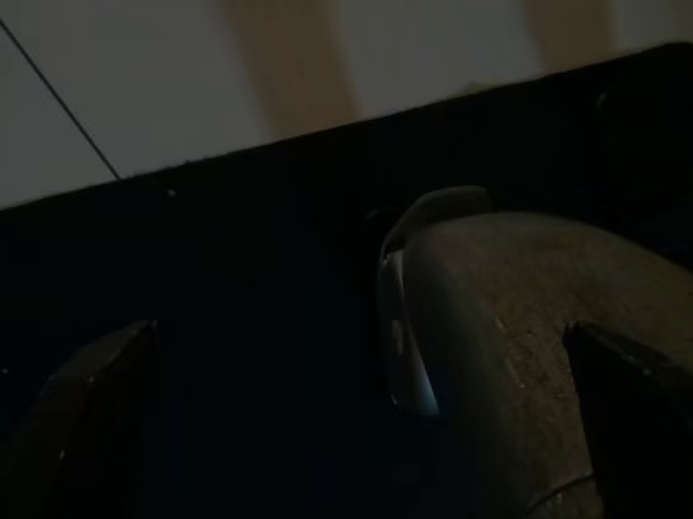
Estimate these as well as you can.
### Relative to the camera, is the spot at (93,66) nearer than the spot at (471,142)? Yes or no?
Yes.

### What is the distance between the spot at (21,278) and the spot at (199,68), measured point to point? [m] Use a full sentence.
The direct distance between the spot at (21,278) and the spot at (199,68) works out to 0.258m.

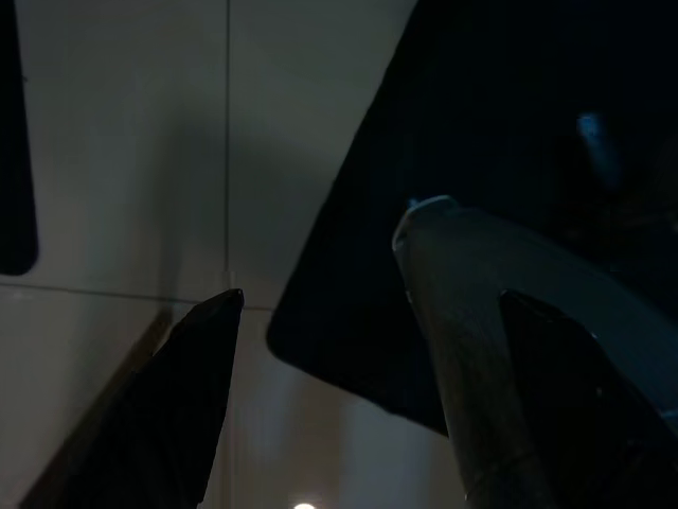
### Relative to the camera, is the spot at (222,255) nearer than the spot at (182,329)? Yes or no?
No.

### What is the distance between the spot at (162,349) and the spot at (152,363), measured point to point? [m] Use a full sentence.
The direct distance between the spot at (162,349) and the spot at (152,363) works out to 0.004m.

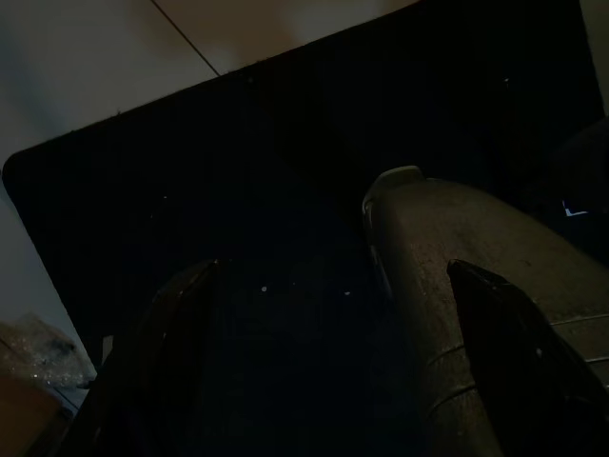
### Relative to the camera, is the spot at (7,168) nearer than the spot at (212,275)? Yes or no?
No.

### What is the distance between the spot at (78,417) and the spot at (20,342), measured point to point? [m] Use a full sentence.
The direct distance between the spot at (78,417) and the spot at (20,342) works out to 0.840m.

